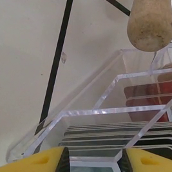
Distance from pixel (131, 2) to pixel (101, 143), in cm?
10.3 cm
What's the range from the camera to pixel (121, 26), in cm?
16.3 cm
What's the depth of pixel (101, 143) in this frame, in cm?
10.7 cm
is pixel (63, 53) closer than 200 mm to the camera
yes
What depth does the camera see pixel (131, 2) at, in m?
0.168 m
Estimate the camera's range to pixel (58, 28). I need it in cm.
12.5 cm
